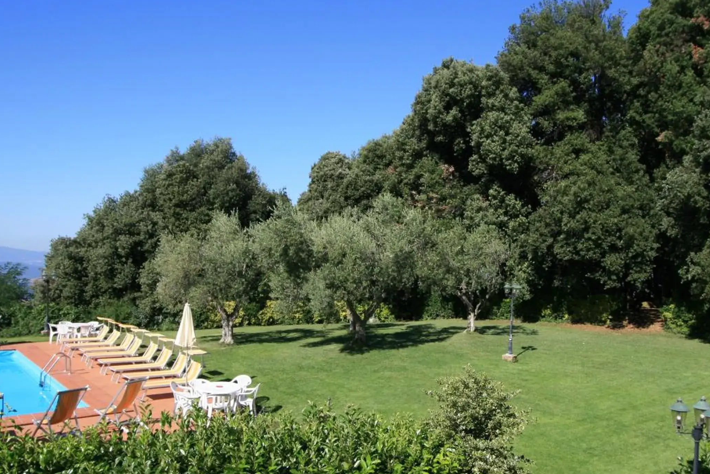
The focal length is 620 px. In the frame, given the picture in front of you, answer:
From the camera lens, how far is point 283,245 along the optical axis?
63.3 ft

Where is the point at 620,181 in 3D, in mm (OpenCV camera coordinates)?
(12141, -2528, 27433)

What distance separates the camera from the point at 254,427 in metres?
7.30

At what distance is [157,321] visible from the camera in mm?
31631

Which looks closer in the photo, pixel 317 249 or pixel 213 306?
pixel 317 249

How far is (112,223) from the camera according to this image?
34.9 metres

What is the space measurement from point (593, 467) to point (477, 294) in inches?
668

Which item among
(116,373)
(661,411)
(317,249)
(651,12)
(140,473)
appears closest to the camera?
(140,473)

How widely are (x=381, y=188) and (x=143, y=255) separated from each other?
13.9m

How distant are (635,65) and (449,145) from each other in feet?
32.0

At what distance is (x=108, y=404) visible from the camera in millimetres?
13251

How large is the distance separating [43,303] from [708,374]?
29.9m

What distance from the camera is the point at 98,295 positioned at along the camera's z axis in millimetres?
34695

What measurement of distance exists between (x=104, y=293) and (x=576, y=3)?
2947 cm

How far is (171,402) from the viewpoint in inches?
545

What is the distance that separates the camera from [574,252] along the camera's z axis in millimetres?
27018

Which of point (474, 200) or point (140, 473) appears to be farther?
point (474, 200)

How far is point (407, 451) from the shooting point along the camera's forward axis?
272 inches

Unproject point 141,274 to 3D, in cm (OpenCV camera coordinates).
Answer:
(-1075, 192, 3199)

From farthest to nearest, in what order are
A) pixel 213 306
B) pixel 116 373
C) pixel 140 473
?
pixel 213 306 > pixel 116 373 > pixel 140 473

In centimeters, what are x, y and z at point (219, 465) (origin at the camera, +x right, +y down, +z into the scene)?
(-141, 239, 646)

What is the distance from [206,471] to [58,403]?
16.9 feet

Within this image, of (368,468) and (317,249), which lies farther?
(317,249)
